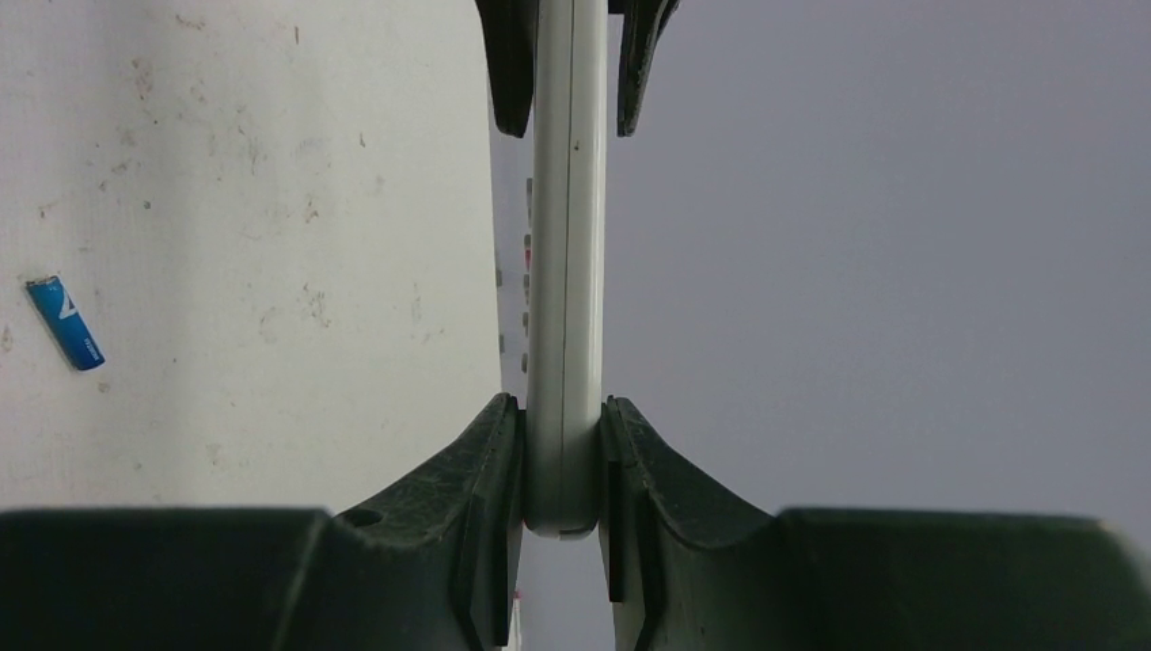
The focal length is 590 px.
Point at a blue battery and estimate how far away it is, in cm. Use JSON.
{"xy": [45, 290], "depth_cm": 24.6}
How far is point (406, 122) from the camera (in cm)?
55.7
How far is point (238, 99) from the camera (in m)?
0.359
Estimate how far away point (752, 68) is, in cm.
70.6
